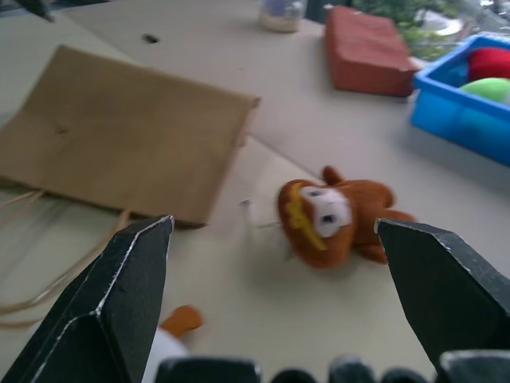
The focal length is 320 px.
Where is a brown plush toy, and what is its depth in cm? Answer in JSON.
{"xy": [328, 219], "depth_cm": 21.8}
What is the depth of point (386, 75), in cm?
44.8
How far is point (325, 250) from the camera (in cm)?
22.3
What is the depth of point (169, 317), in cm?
19.5
